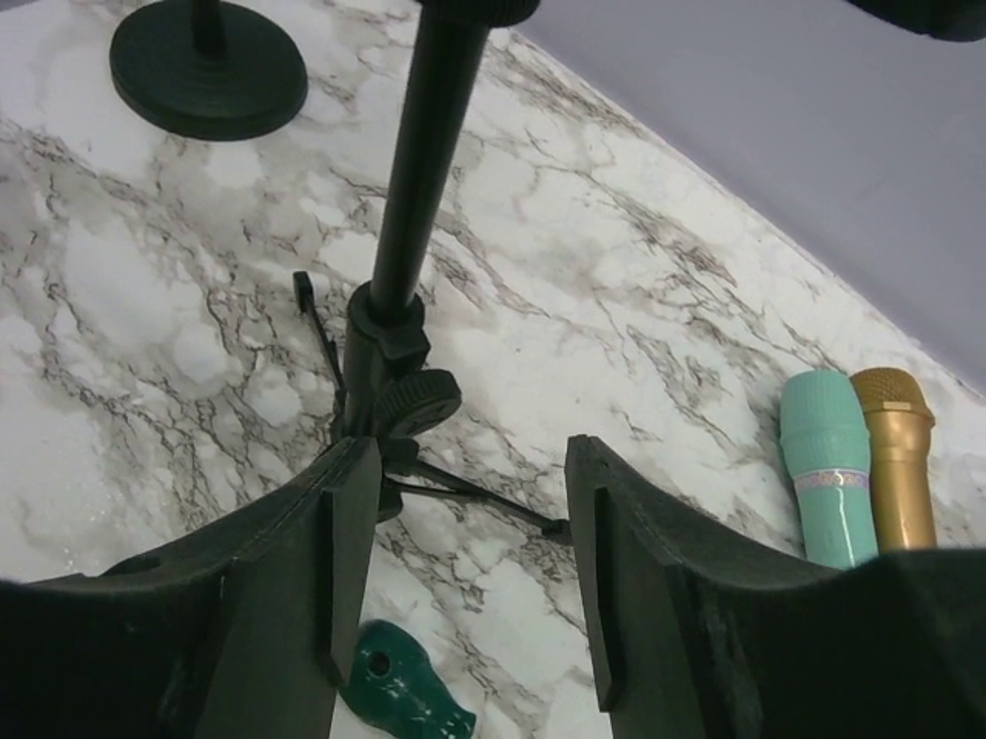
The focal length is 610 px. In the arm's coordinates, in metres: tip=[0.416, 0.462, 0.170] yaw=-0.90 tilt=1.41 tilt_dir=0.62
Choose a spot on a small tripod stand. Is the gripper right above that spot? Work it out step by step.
Small tripod stand: pixel (392, 399)
Going straight down, the gripper lands at: (396, 576)
Offset right in the image: about -0.020 m
Offset up in the image: about 0.010 m
Image right, in the arm's axes = (cos(yaw), sin(yaw)) = (cos(-0.90), sin(-0.90)) = (0.622, -0.783)
Image up, in the arm's axes = (-sin(yaw), cos(yaw)) = (0.783, 0.622)
Move = offset right * image right + offset up * image up = -0.020 * (0.622, -0.783) + 0.010 * (0.783, 0.622) = (-0.005, 0.022) m
Goal = tip + move = (0.416, 0.462) + (-0.005, 0.022) = (0.411, 0.484) m
Distance to move = sqrt((-0.005)^2 + 0.022^2) = 0.023 m
Lined up (within 0.02 m)? 0.023 >= 0.02, so no
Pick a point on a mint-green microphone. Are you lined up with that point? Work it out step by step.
Mint-green microphone: pixel (823, 424)
Going straight down, the gripper lands at: (396, 576)
Offset right in the image: about 0.224 m
Offset up in the image: about 0.083 m
Image right, in the arm's axes = (cos(yaw), sin(yaw)) = (cos(-0.90), sin(-0.90)) = (0.622, -0.783)
Image up, in the arm's axes = (-sin(yaw), cos(yaw)) = (0.783, 0.622)
Move = offset right * image right + offset up * image up = 0.224 * (0.622, -0.783) + 0.083 * (0.783, 0.622) = (0.204, -0.124) m
Goal = tip + move = (0.416, 0.462) + (0.204, -0.124) = (0.620, 0.338) m
Distance to move = sqrt(0.204^2 + (-0.124)^2) = 0.239 m
Lined up (within 0.02 m)? 0.239 >= 0.02, so no
